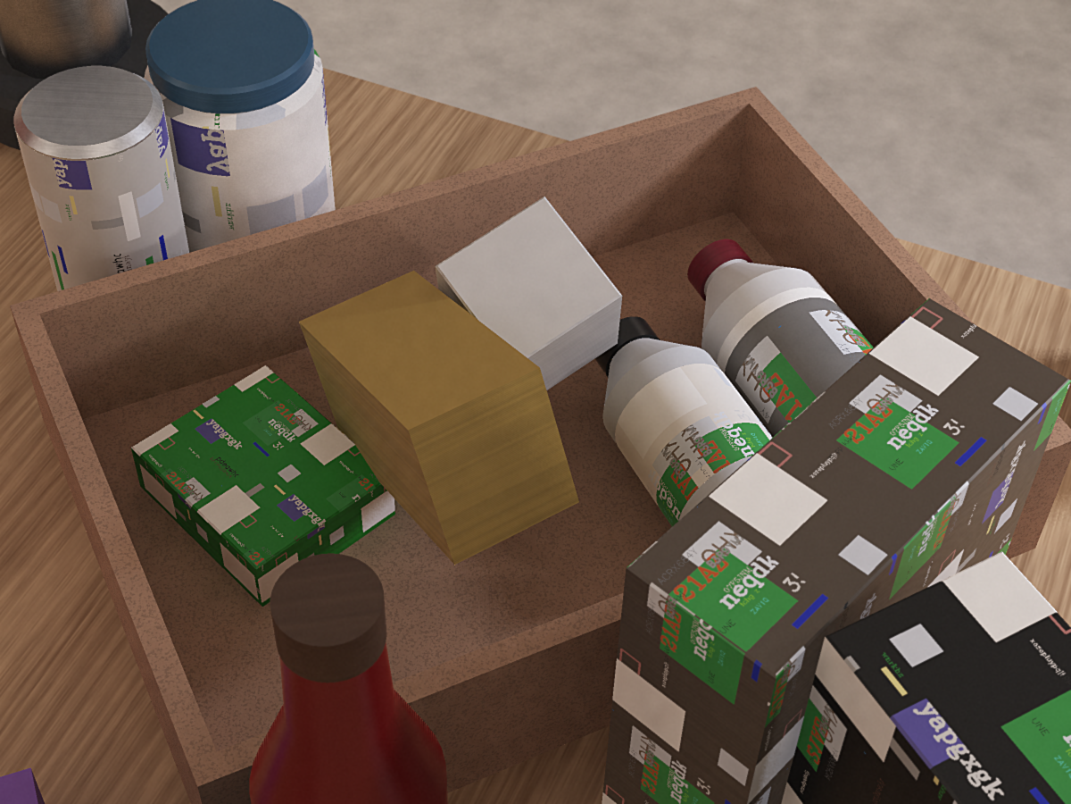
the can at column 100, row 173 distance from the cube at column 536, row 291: 8.0 inches
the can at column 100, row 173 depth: 29.3 inches
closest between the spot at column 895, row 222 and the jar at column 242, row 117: the jar at column 242, row 117
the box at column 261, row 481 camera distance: 28.7 inches
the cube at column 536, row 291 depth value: 28.3 inches
